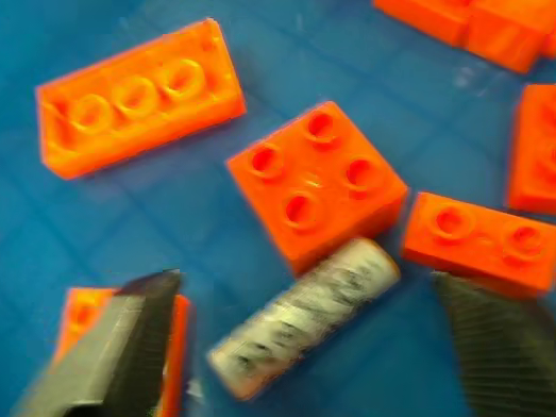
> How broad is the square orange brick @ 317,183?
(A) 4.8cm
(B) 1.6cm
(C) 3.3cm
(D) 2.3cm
C
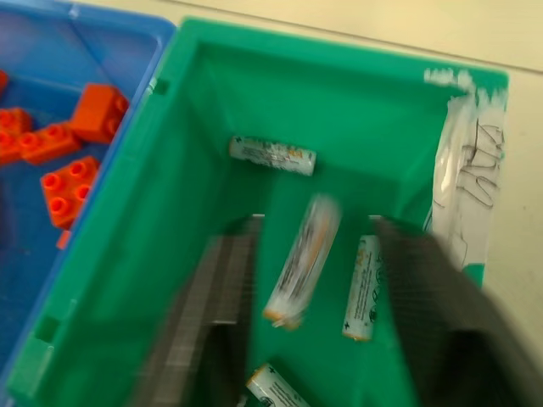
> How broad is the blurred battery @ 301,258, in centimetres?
1.8cm
